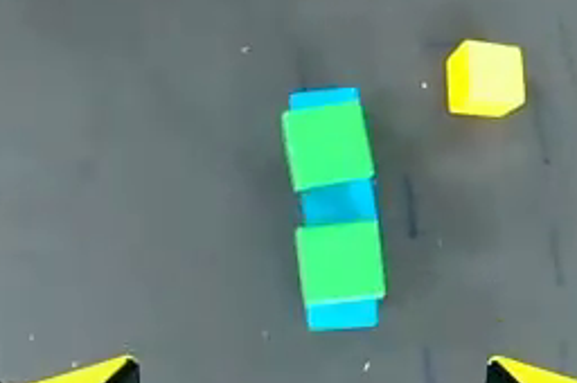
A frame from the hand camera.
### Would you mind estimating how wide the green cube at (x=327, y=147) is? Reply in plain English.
To fit around the green cube at (x=327, y=147), the fingers should spread 2.9 cm.

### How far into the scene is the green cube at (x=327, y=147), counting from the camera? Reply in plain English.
Relative to the camera, the green cube at (x=327, y=147) sits at a depth of 17.7 cm.

